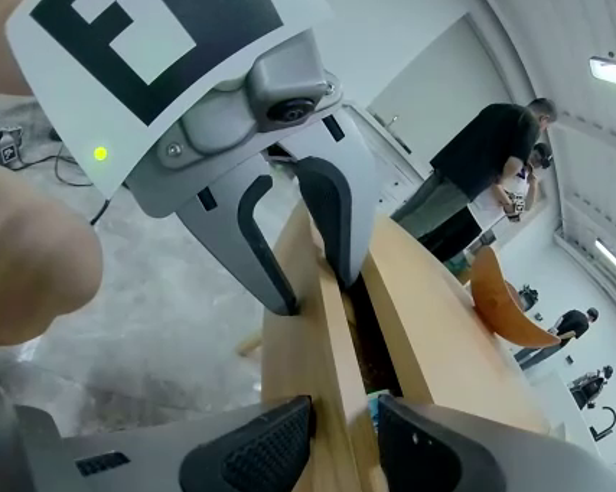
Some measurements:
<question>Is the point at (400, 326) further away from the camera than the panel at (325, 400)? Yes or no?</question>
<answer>Yes.</answer>
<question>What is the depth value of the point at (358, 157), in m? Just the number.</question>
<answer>0.110</answer>
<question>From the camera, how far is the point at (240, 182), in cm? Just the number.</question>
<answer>10.2</answer>
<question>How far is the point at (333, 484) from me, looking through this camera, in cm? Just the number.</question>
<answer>7.0</answer>
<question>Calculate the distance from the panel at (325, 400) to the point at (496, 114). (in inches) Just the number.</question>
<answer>64.9</answer>
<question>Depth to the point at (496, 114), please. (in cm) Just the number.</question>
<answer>95.3</answer>
